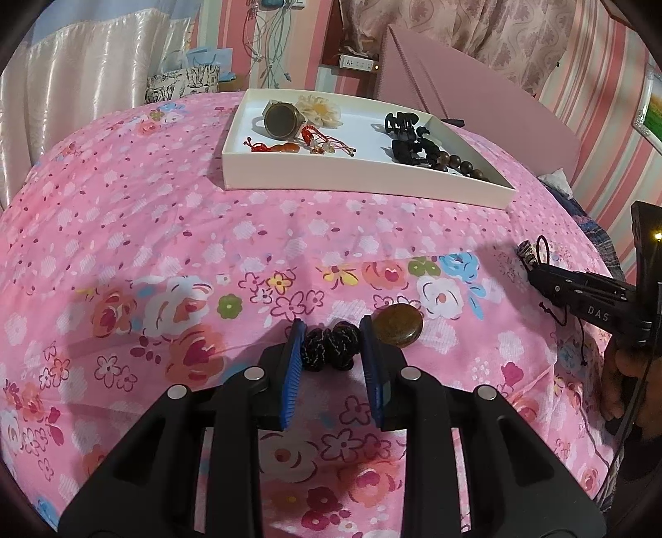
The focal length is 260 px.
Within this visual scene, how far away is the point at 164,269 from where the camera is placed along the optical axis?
0.131 meters

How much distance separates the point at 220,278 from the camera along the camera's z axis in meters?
0.136

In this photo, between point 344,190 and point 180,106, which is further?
point 180,106

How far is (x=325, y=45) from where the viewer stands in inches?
30.60

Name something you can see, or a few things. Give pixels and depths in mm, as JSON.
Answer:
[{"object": "pink board", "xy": [475, 91], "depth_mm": 905}, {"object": "brown round stone", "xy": [398, 325], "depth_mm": 131}, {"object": "cream flower", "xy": [320, 108], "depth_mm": 297}, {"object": "watch", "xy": [284, 120], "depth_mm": 246}, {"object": "white tray", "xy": [355, 182], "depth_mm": 211}, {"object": "pink floral bedspread", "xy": [165, 231], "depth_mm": 150}]

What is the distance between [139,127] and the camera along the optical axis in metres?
0.237

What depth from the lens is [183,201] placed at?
172 mm

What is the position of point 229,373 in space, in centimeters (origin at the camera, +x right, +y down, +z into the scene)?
(-4.7, 5.0, 10.4)

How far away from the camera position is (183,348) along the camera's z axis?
105 millimetres

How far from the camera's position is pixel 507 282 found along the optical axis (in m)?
0.182

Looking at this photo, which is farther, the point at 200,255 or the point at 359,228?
the point at 359,228

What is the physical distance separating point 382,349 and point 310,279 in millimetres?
69

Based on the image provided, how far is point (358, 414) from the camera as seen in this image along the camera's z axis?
0.100m

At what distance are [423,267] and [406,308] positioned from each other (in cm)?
4.6

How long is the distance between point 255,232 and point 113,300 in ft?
0.342

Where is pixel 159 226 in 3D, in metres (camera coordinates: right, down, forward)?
(-0.122, -0.027, 0.151)

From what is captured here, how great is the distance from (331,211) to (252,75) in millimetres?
1030

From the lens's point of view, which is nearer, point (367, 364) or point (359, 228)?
point (367, 364)
